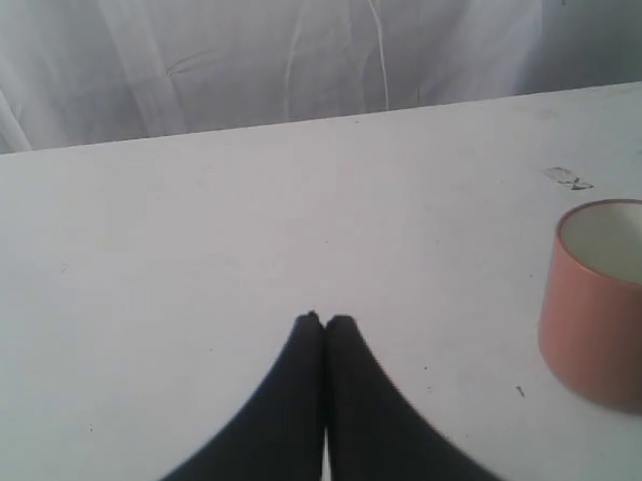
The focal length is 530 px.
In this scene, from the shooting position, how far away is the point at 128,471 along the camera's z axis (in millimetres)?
302

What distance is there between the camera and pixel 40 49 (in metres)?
0.770

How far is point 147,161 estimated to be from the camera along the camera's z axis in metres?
0.684

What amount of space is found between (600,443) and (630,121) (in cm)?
45.0

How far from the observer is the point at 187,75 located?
79.1 centimetres

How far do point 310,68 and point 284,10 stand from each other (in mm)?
89

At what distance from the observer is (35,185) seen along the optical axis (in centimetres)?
65.5

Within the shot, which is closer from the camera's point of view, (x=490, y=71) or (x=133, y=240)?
(x=133, y=240)

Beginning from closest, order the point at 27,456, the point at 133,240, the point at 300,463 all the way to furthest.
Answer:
the point at 300,463 < the point at 27,456 < the point at 133,240

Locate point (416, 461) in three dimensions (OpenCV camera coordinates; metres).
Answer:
(0.012, 0.027, 0.067)

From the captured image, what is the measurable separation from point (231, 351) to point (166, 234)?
0.190 meters

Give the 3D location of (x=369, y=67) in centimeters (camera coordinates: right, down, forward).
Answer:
(7.2, -25.5, 77.3)

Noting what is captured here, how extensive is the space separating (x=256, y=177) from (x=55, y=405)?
32.5cm

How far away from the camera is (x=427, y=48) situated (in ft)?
2.473

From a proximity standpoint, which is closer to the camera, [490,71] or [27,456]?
[27,456]

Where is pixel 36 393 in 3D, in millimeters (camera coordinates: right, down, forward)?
(-186, 100, 358)

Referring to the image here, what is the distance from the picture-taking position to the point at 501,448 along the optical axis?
28.9cm

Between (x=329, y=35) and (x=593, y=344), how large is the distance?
1.957 feet

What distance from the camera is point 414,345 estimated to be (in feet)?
1.166

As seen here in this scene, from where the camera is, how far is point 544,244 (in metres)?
0.433

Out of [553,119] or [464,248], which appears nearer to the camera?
[464,248]

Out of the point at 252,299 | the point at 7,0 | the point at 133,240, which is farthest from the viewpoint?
the point at 7,0

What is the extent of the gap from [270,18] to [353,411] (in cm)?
74.4
